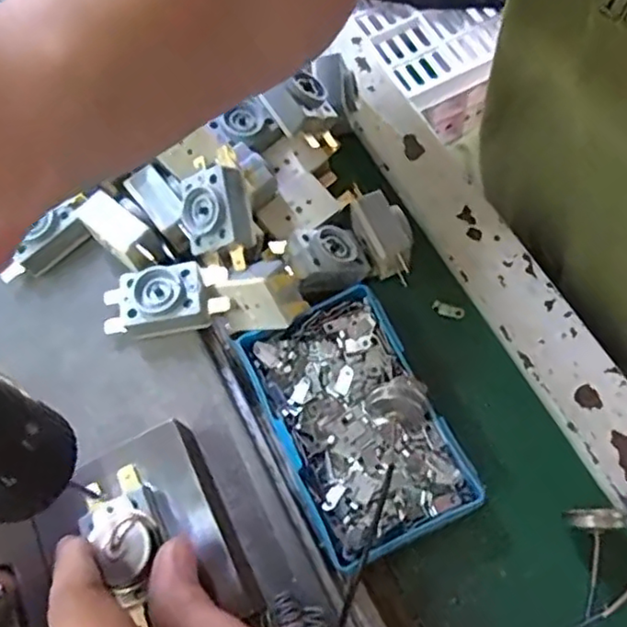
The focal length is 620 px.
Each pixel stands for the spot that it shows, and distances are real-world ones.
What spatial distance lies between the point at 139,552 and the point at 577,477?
0.630ft

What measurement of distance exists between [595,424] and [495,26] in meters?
0.519

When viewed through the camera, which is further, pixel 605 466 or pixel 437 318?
pixel 437 318

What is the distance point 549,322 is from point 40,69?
259mm

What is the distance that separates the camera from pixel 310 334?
1.001ft

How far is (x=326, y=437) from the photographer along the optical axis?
0.292 metres

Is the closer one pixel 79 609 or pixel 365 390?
pixel 79 609

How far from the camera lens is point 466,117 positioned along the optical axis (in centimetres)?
69.2

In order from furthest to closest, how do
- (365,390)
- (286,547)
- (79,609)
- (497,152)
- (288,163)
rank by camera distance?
(497,152) → (288,163) → (365,390) → (286,547) → (79,609)

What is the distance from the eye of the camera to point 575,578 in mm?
265

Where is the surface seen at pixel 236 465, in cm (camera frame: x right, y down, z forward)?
(-3.4, 6.7, 27.3)

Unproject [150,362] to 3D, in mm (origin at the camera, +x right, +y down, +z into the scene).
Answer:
(-76, 23, 292)

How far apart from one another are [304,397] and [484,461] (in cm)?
9.1

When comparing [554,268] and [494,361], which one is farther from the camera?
[554,268]

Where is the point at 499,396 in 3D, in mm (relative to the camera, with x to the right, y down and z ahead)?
(92, 41, 309)

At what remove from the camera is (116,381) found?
0.289 metres

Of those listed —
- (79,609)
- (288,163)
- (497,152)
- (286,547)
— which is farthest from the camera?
(497,152)

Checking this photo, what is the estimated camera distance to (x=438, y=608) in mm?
272

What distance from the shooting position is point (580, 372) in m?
0.301

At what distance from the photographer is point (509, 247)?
32.8cm

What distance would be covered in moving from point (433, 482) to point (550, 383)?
76mm

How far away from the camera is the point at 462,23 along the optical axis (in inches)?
26.00

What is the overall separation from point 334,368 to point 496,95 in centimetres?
18.3
